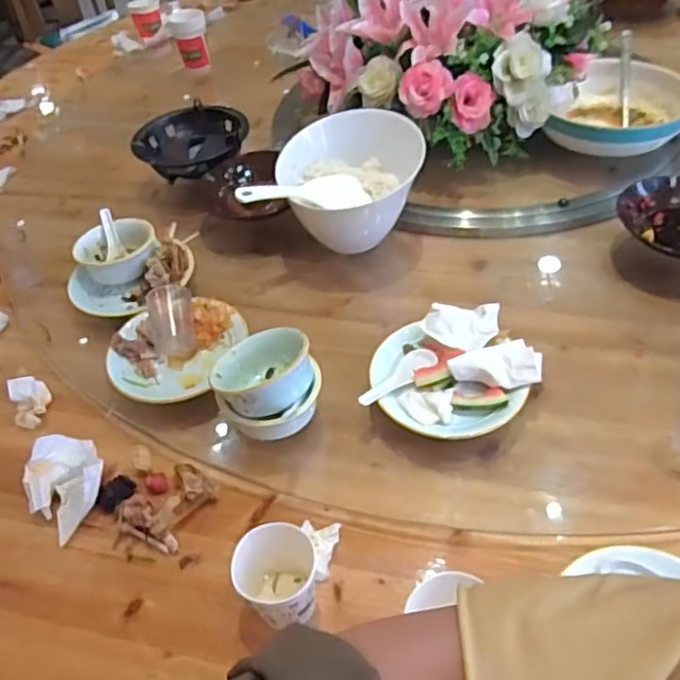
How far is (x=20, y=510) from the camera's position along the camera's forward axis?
694 mm

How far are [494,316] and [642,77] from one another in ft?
2.103

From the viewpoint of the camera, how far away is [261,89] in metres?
1.358

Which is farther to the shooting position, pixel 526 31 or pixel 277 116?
pixel 277 116

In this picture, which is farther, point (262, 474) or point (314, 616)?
point (262, 474)

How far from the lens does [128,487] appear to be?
2.242 feet

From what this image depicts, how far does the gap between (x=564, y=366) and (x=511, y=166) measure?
45.3 centimetres

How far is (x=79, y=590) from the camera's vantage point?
0.623 metres

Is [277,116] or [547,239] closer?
[547,239]

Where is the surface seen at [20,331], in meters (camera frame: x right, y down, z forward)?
(-0.446, -0.012, 0.899)

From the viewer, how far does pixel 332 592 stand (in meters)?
0.595

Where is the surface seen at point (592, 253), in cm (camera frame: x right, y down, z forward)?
(35.9, -12.3, 90.9)

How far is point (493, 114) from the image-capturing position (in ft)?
3.275

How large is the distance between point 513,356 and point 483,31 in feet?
1.884

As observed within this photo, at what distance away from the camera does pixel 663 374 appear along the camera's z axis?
28.16 inches

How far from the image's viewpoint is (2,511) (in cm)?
69.2

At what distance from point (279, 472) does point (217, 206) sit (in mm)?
465

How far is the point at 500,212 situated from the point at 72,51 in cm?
128.1

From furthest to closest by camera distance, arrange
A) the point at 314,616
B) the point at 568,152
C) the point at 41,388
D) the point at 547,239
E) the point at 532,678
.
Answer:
the point at 568,152
the point at 547,239
the point at 41,388
the point at 314,616
the point at 532,678

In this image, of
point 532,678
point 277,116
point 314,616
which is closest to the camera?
point 532,678

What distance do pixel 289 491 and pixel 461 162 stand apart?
570 mm

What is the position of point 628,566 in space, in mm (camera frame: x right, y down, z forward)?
(252, 198, 558)

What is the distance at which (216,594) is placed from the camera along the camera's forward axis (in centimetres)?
60.7
